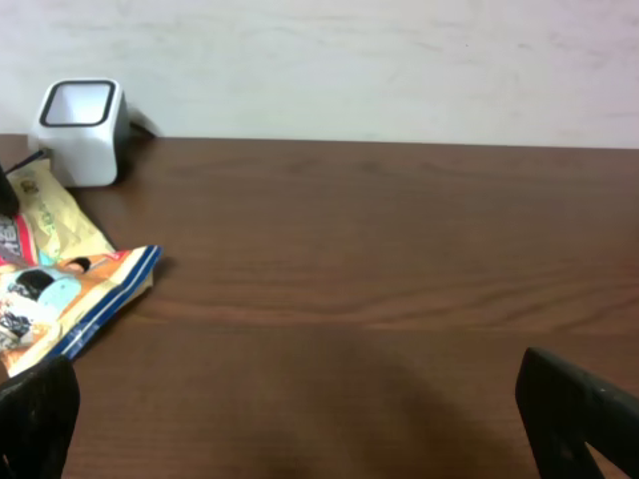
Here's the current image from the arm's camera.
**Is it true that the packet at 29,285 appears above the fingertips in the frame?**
Yes.

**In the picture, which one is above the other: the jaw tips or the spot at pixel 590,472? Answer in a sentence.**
The jaw tips appear above the spot at pixel 590,472 in the picture.

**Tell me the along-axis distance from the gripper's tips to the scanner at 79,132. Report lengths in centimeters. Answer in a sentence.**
Along the gripper's pointing direction, the scanner at 79,132 lies ahead of the fingertips by 37 centimetres.

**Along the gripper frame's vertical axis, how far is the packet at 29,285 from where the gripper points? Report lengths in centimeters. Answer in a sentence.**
In the gripper's frame, the vertical correction needed to align with the packet at 29,285 is 7 centimetres down.

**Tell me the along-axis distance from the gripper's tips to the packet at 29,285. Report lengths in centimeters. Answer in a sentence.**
Along the gripper's pointing direction, the packet at 29,285 lies ahead of the fingertips by 17 centimetres.

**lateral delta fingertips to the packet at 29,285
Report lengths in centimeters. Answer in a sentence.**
The side-to-side move that centers the gripper on the packet at 29,285 is 17 centimetres left.

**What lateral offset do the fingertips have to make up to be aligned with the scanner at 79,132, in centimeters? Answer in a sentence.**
In the left-right direction, the scanner at 79,132 is displaced from the claw by 22 centimetres left.

